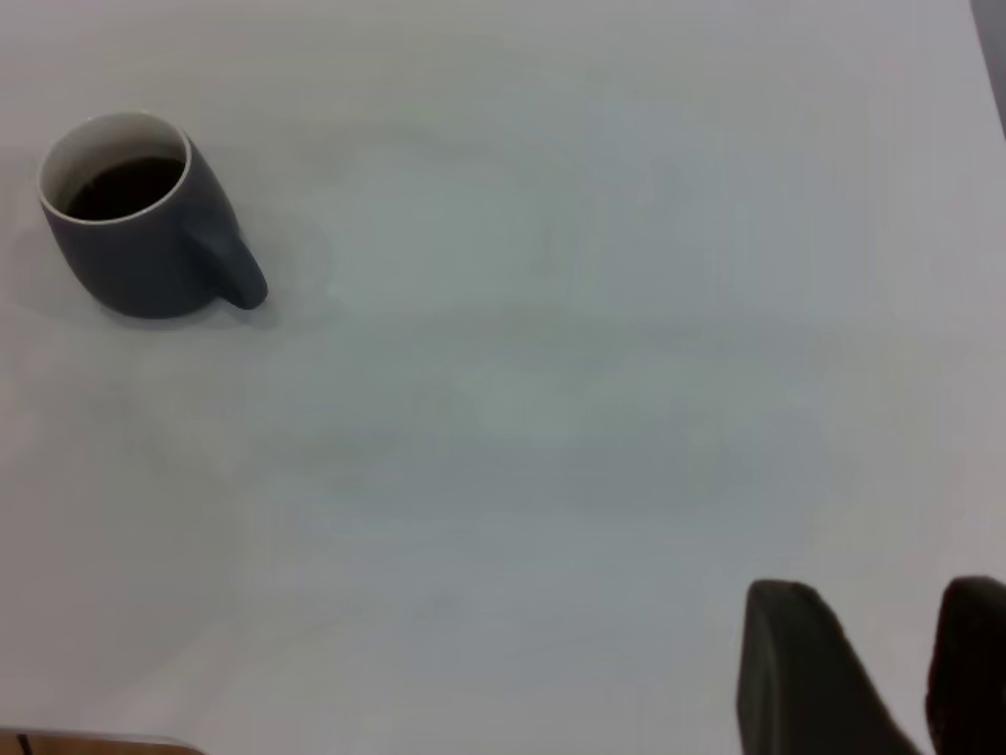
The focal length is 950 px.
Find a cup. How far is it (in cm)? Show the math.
Location: (154, 208)
Edges: (95, 119), (186, 314)
Size in pixels = √((186 - 95)² + (314 - 119)²) = 215 px
Actual size ≈ 11.6 cm
Distance = focal length · actual size / size in pixels = 950 · 11.6 / 215 = 51.3 cm
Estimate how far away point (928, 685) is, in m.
0.463
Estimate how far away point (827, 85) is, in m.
0.663
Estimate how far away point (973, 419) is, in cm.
53.7
